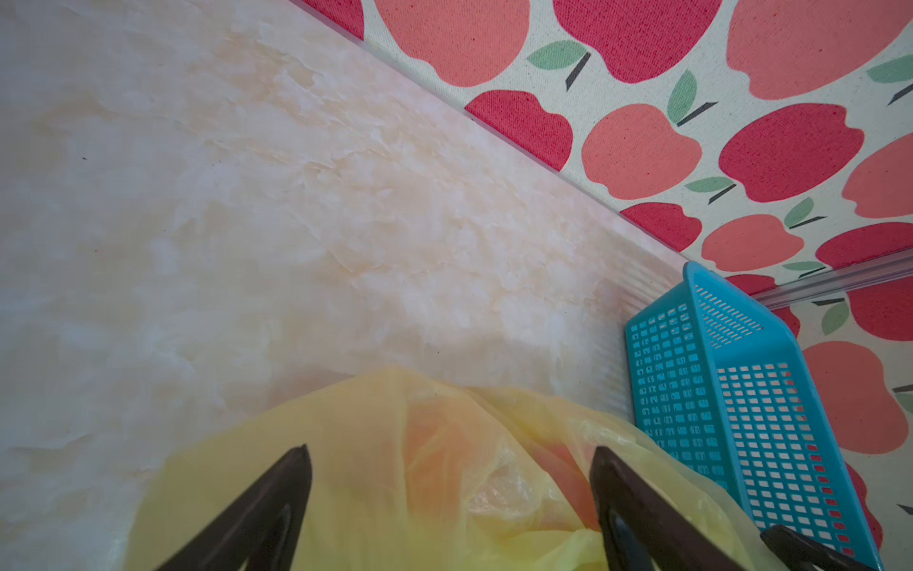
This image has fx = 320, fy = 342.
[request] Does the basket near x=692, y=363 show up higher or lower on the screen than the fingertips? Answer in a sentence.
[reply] The basket near x=692, y=363 is higher in the image.
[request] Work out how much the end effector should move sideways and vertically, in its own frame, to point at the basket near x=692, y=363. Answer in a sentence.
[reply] Move 0.249 m to the right and 0.129 m down.
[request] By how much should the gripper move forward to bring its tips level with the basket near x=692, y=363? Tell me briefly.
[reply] 0.189 m along the approach axis.
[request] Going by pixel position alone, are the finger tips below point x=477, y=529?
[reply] No.
